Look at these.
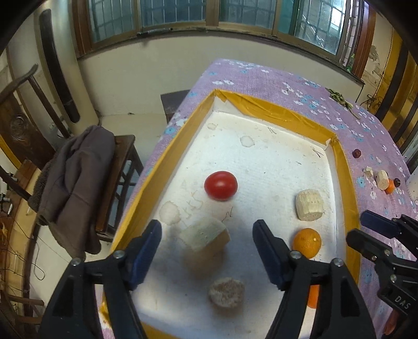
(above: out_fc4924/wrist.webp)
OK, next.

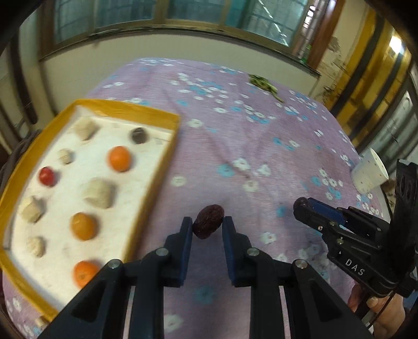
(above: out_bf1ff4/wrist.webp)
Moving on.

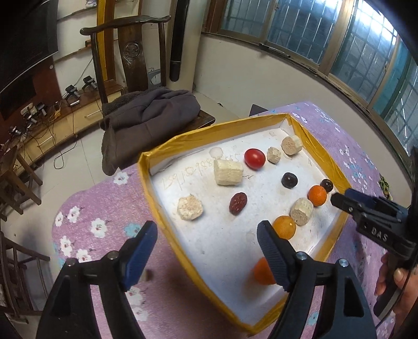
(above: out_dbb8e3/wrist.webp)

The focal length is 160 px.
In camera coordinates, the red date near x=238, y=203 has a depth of 186mm.
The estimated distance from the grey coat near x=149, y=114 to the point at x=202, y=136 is 486mm.
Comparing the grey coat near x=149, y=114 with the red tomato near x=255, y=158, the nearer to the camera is the red tomato.
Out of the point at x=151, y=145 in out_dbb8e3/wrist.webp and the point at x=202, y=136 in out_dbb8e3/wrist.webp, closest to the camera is the point at x=202, y=136 in out_dbb8e3/wrist.webp.
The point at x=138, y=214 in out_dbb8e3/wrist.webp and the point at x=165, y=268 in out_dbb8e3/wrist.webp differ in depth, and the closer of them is the point at x=165, y=268 in out_dbb8e3/wrist.webp.
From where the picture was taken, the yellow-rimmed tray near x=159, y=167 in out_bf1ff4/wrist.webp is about 178mm away.
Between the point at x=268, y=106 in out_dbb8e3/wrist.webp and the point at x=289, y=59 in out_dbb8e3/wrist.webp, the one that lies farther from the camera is the point at x=268, y=106 in out_dbb8e3/wrist.webp.
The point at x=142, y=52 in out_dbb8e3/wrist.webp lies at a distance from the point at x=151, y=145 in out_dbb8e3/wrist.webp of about 492mm.
